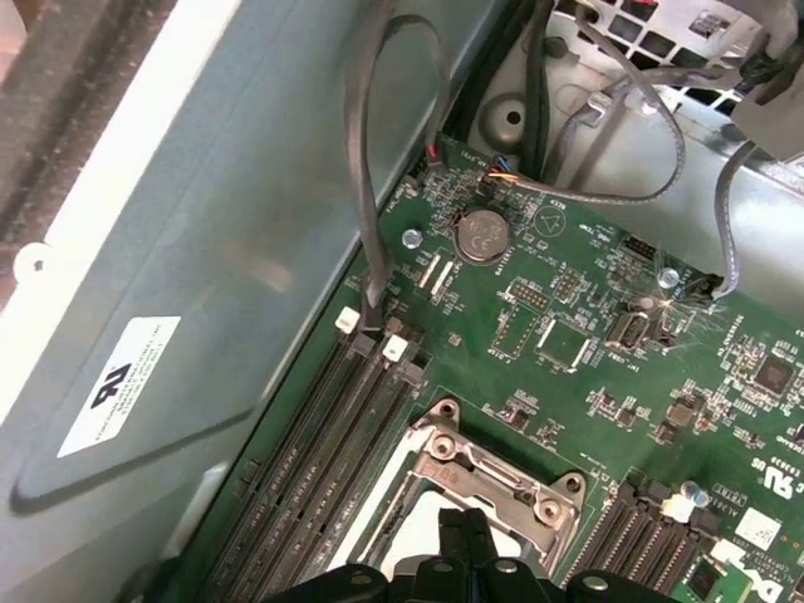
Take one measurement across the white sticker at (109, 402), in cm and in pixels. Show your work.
True span ≈ 3.0 cm
Opposite edges: (85, 448), (156, 317)
Span in the image = √((156 - 85)² + (448 - 317)²) = 149 px
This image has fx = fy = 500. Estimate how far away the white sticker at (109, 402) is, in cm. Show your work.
Depth = focal length · true span / span in the image = 500 · 3.0 / 149 = 10.1 cm
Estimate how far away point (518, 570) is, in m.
0.101
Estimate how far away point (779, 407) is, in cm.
18.7
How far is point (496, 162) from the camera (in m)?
0.182
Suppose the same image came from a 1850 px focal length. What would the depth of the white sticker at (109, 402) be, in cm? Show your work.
Depth = focal length · true span / span in the image = 1850 · 3.0 / 149 = 37.2 cm
